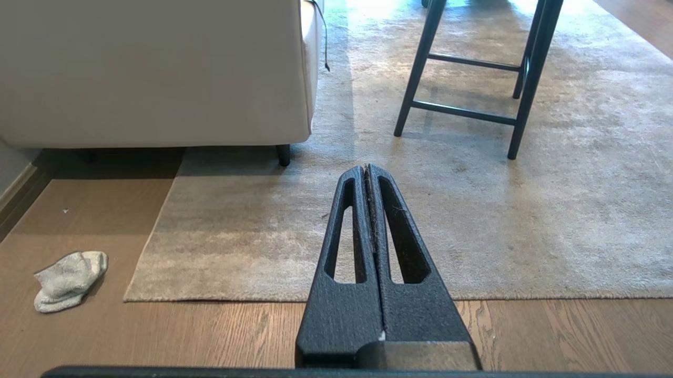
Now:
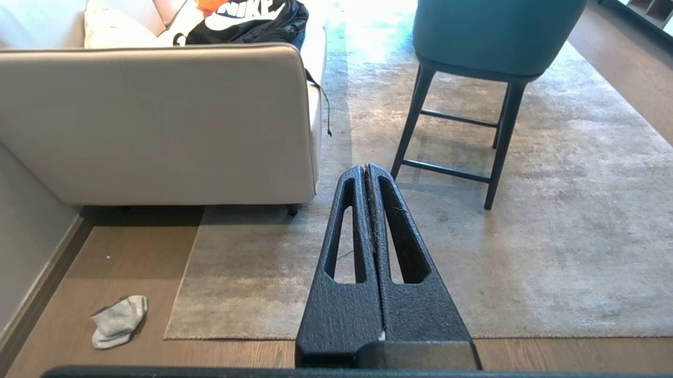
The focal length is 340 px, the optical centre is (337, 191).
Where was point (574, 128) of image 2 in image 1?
[604, 78]
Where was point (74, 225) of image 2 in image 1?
[24, 174]
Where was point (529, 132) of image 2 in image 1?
[553, 82]
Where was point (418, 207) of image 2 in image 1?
[431, 156]
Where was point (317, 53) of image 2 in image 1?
out of view
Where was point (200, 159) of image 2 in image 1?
[167, 79]
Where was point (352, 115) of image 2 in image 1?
[353, 67]
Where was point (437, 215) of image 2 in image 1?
[453, 165]
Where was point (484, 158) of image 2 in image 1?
[504, 107]
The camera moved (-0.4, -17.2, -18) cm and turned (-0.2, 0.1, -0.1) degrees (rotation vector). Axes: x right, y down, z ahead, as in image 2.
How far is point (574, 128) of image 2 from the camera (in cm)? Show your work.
In image 1: (604, 78)
Lens distortion: small
Corrected for the turn = (604, 78) rotated by (0.2, -0.1, 0.1) degrees = (604, 77)
Disparity in y = 77 - 128 = -51 px
Pixels from centre = 77 - 191 = -114 px
Depth = (focal length × move down - pixels from centre × move ahead) / disparity = (340 × (-17.2) - (-114) × (-18)) / (-51) = (-5848 - 2052) / (-51) = -7900 / (-51) = 154.9 cm
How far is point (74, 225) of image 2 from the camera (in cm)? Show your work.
In image 1: (24, 174)
Lens distortion: small
Corrected for the turn = (24, 174) rotated by (0.2, -0.1, 0.1) degrees = (23, 172)
Disparity in y = 172 - 225 = -53 px
Pixels from centre = 172 - 191 = -19 px
Depth = (focal length × move down - pixels from centre × move ahead) / disparity = (340 × (-17.2) - (-19) × (-18)) / (-53) = (-5848 - 342) / (-53) = -6190 / (-53) = 116.8 cm
